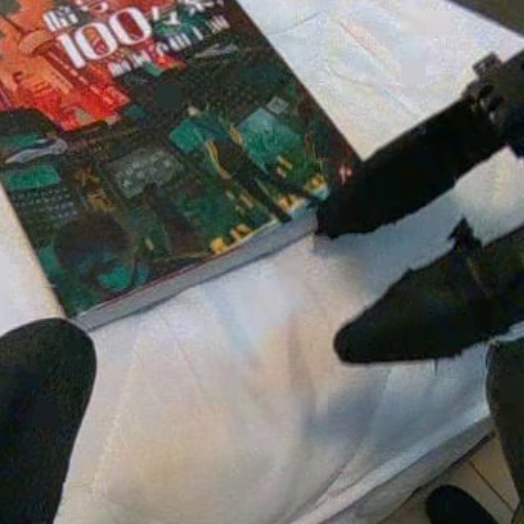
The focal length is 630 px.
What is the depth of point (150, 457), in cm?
24.0
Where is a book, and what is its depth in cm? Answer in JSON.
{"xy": [160, 150], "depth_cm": 27.8}
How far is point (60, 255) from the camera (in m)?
0.258
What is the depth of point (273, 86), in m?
0.290
